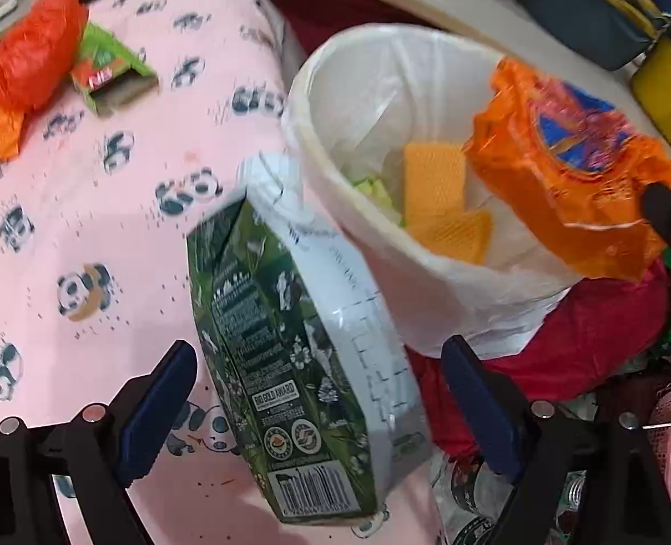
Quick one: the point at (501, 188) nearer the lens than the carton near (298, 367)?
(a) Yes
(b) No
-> b
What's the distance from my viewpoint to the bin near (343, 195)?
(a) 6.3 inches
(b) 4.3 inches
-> a
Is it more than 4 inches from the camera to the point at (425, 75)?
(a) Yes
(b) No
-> a
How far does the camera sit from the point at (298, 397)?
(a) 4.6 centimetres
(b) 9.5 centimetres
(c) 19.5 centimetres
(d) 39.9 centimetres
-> b
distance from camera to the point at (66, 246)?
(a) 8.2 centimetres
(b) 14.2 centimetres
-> b
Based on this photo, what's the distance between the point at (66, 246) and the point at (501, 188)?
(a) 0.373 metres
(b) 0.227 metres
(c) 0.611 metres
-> b
